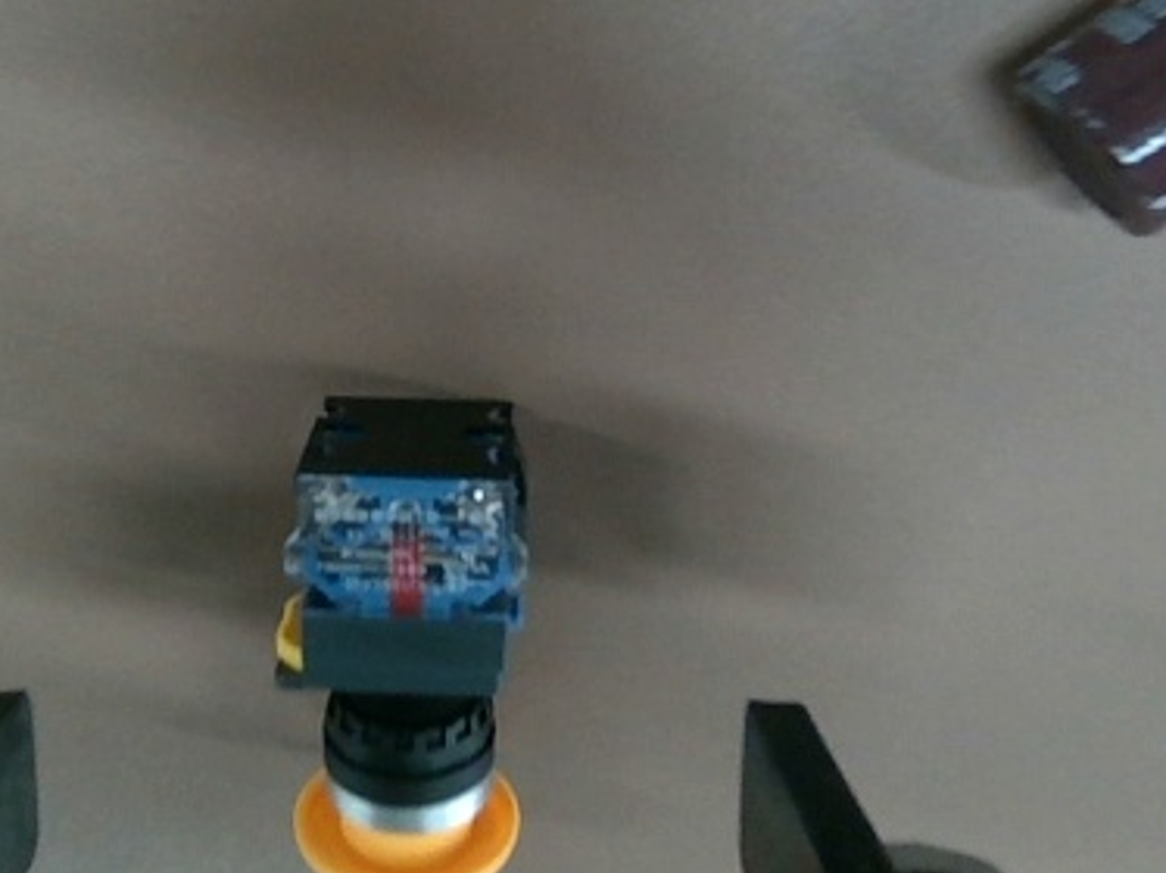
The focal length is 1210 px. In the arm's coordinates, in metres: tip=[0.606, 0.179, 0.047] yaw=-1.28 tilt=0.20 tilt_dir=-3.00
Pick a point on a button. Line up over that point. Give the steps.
Button: at (403, 612)
Spot straight below the gripper: (411, 628)
Offset right in the picture ≈ 0.000 m
Offset up in the picture ≈ 0.002 m
Picture right, in the arm's axes = (cos(yaw), sin(yaw)) = (cos(-1.28), sin(-1.28)) = (0.287, -0.958)
Picture up, in the arm's axes = (-sin(yaw), cos(yaw)) = (0.958, 0.287)
Move = offset right × picture right + offset up × picture up = 0.000 × (0.287, -0.958) + 0.002 × (0.958, 0.287) = (0.002, 0.001) m
New position = tip + move = (0.606, 0.179) + (0.002, 0.001) = (0.608, 0.180) m
Length of the move = √(0.002² + 0.001²) = 0.002 m
Lined up before the move (within 0.02 m)? 0.002 < 0.02, so yes
